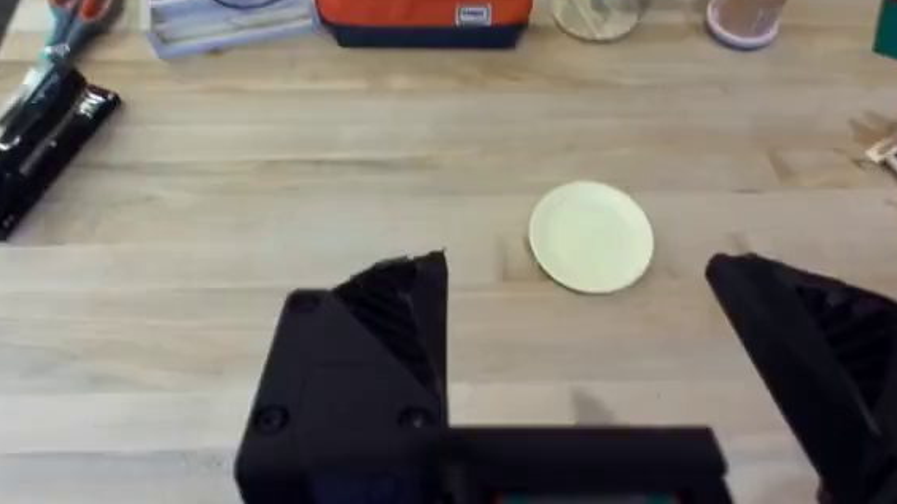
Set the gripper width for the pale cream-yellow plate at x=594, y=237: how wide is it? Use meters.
0.118
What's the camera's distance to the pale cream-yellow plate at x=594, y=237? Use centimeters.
54.3
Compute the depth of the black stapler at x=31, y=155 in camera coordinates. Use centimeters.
55.0
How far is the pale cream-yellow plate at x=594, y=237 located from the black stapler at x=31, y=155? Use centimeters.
53.9
